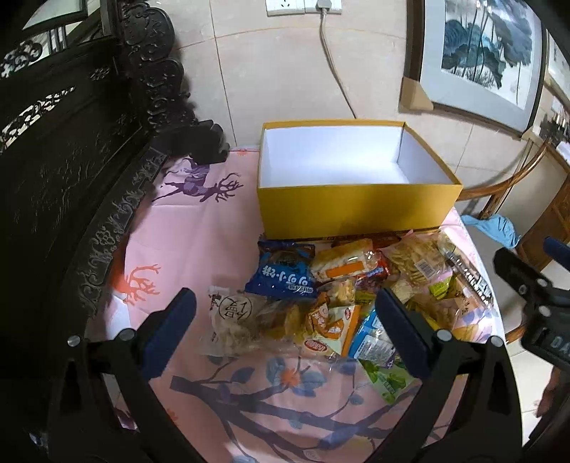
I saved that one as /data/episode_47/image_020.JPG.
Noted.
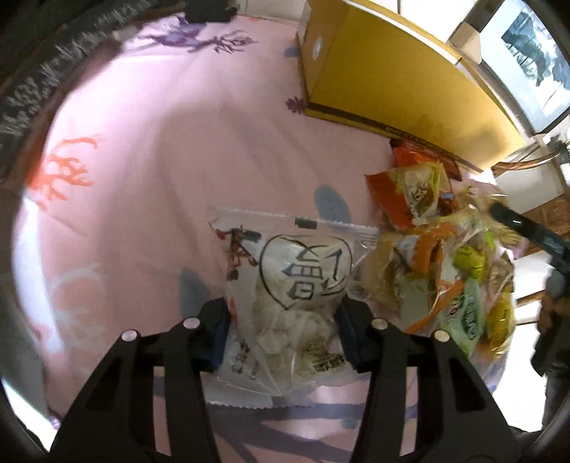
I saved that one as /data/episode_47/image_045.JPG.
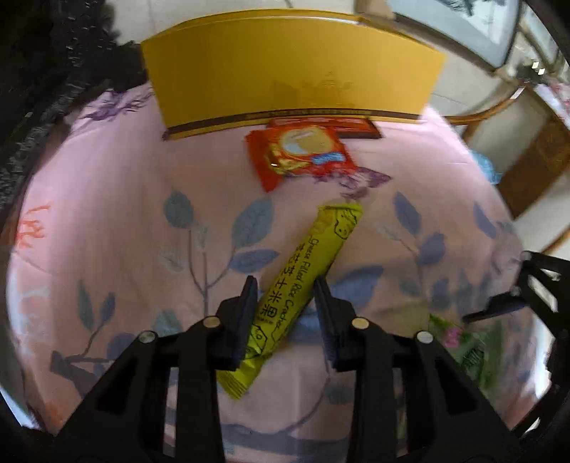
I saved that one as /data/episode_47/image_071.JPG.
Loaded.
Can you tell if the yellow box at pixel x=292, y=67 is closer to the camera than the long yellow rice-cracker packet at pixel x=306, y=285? nope
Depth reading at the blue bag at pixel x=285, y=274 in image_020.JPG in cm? around 29.0 centimeters
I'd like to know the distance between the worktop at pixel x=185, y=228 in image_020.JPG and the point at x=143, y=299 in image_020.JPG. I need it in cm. around 16.7 centimeters
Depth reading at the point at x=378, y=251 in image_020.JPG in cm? around 31.3 centimeters
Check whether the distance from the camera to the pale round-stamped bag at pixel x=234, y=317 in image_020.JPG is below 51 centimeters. yep
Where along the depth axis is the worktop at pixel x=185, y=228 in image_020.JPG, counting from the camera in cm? around 40.6 centimeters
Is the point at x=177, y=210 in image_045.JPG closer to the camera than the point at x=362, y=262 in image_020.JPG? yep
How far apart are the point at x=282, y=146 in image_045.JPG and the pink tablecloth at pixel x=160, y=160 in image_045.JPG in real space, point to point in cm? around 10.2 centimeters
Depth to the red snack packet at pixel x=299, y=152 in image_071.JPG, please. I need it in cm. around 16.9 centimeters
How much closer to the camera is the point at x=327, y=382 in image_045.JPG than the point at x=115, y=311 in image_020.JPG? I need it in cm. 19.9 centimeters
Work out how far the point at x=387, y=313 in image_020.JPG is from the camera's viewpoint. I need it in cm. around 9.2 centimeters
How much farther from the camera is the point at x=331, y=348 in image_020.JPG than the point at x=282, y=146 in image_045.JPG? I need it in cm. 3.4 centimeters
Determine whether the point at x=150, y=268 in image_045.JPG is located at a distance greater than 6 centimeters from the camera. yep
